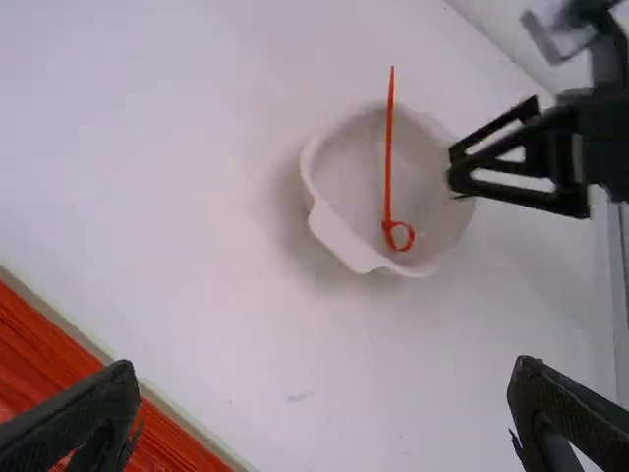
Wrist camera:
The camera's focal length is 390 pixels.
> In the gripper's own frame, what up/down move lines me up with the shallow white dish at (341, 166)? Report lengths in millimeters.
26 mm down
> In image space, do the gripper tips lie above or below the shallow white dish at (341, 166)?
below
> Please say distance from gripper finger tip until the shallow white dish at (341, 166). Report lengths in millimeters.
290 mm
